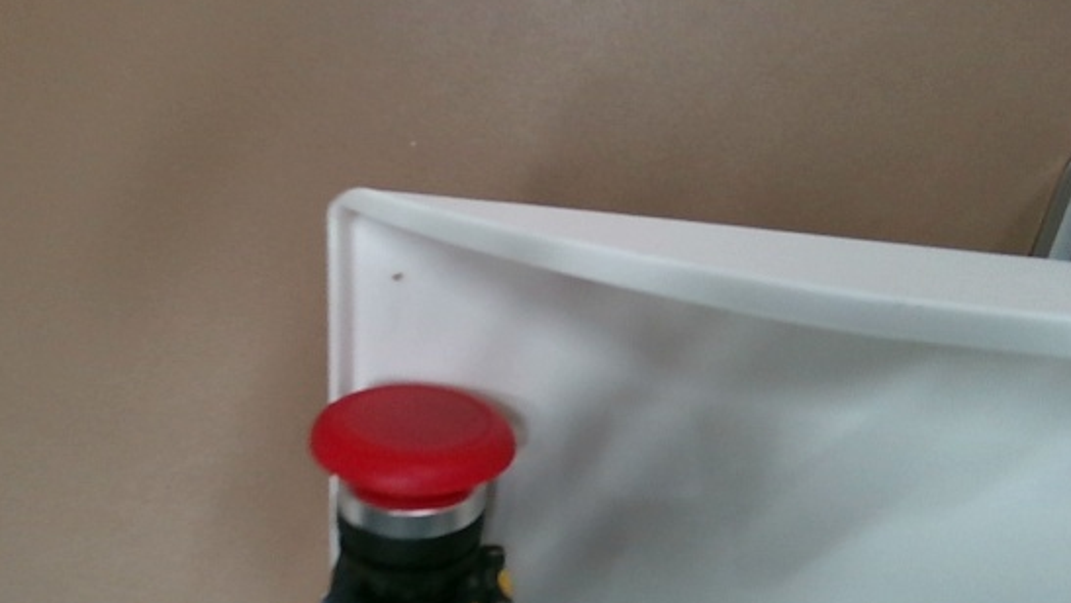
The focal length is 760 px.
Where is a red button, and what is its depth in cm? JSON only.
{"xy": [410, 445], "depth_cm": 16.5}
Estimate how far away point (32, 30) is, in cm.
28.4
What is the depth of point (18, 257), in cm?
32.1
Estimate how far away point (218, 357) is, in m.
0.33
